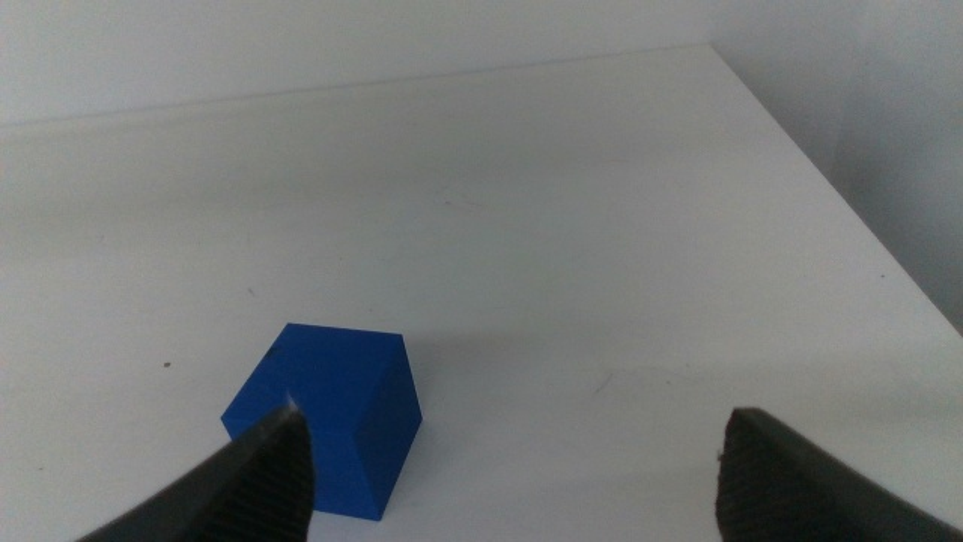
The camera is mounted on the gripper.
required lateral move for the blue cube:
left
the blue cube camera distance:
0.24 metres
